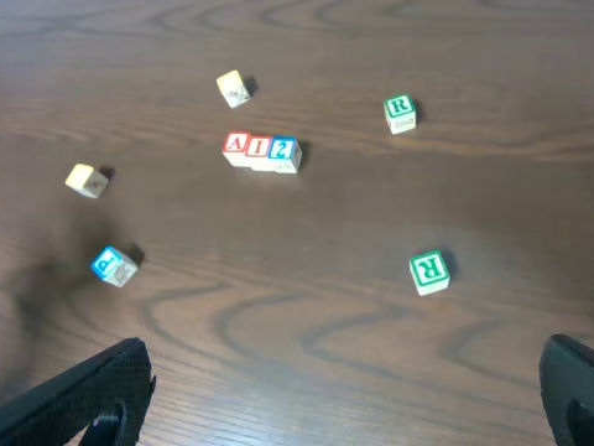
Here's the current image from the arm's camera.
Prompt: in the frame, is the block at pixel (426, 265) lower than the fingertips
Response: No.

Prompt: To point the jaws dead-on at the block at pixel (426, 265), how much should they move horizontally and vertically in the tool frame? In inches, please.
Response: 3.2 inches right; 4.9 inches down.

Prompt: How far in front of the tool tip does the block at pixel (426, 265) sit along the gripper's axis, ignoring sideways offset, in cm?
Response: 25.5 centimeters.

